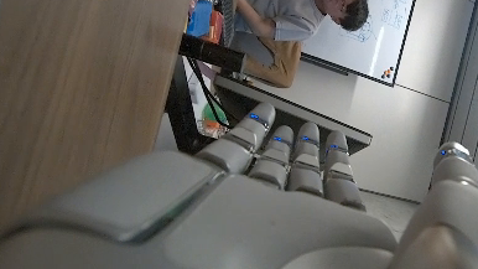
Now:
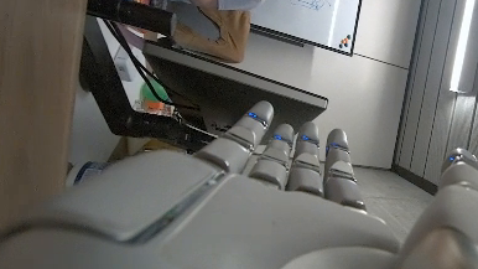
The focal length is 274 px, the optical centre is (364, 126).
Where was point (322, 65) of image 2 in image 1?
[363, 94]
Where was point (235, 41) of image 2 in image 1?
[287, 68]
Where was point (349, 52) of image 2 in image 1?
[391, 83]
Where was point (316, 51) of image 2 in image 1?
[359, 80]
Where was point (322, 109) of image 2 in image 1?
[364, 145]
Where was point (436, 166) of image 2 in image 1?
hidden
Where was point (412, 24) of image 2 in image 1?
[456, 58]
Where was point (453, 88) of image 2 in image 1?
out of view
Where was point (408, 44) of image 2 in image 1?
[450, 77]
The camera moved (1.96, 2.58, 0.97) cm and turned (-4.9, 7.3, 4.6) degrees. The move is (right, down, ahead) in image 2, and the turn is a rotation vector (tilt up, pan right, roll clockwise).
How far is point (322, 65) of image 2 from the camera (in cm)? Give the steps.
In image 1: (363, 94)
Lens distortion: small
Without the rotation = (363, 94) rotated by (4.9, -7.3, -4.6) degrees = (324, 71)
Disparity in y = 71 - 65 = 6 px, too small to triangulate
Depth ≈ 215.5 cm
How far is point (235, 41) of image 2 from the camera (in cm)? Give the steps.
In image 1: (287, 68)
Lens distortion: small, but non-square pixels can throw off triangulation
Depth ≈ 151.9 cm
